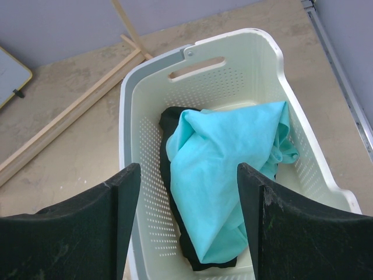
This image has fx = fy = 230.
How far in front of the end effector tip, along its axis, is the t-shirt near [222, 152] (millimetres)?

110 mm

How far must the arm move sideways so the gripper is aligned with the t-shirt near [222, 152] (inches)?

right 1.8 in

